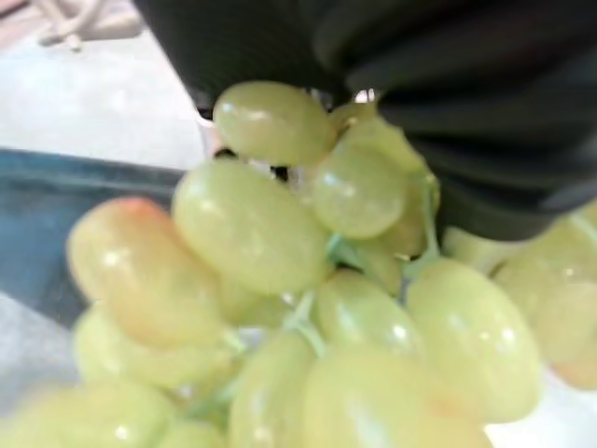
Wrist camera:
(1) Check whether pixel [377, 87] lies at a greater depth than pixel [364, 142]. (Y/N)
Solution: N
(2) Where along the depth axis is pixel [267, 121], counting from the camera? Report lengths in centimetres. Number only.
Solution: 8.6
(3) Check whether the distance from the camera to pixel [288, 38] is below 3 centimeters. (Y/N)
Solution: N
(4) How far away does pixel [544, 286] sit from the point where this was shot? Report lengths in centimetres. Number only.
Solution: 9.9
(5) please estimate depth for pixel [181, 211]
Report lengths in centimetres. Number only.
Solution: 8.2
(6) What's the distance to pixel [360, 152] from the camera position? Report lengths in centimetres. Number only.
Solution: 8.8
(7) Any idea how far pixel [181, 211] is from pixel [364, 142]? Report lengths in centimetres. Number only.
Solution: 5.7
